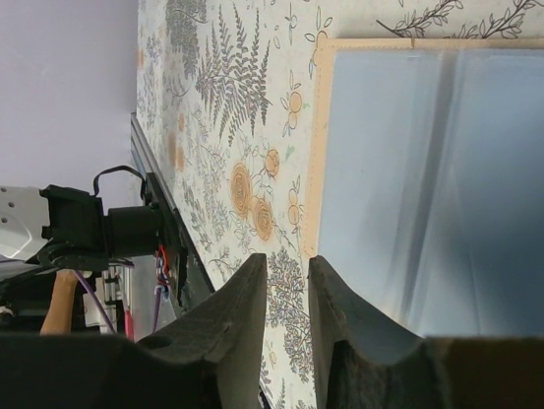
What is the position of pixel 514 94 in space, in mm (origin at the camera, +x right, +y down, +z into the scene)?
(65, -29, 110)

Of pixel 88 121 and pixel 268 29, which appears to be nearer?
pixel 268 29

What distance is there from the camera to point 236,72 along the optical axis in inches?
11.77

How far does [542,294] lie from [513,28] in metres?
0.074

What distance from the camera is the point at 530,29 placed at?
0.114m

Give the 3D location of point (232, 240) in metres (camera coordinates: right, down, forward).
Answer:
(-0.030, 0.028, 0.331)

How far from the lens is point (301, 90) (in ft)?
0.730

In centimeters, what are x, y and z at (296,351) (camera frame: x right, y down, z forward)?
(1.4, 8.5, 24.5)

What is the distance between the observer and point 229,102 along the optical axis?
1.037 ft

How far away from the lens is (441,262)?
5.26 inches

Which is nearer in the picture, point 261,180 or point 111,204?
point 261,180

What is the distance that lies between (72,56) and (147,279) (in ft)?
1.214

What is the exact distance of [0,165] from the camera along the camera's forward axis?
0.713 m

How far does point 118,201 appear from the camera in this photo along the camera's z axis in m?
0.814

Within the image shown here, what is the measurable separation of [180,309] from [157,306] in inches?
5.24

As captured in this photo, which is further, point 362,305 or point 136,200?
point 136,200

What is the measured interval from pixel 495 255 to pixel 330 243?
8.7cm

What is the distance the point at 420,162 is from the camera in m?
0.141

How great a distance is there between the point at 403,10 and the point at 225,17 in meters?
0.189

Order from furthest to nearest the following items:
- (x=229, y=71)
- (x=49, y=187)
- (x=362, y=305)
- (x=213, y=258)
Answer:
(x=49, y=187)
(x=213, y=258)
(x=229, y=71)
(x=362, y=305)

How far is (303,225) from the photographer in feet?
0.729

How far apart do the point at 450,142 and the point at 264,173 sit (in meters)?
0.153

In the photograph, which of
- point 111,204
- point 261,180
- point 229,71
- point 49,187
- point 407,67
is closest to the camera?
point 407,67
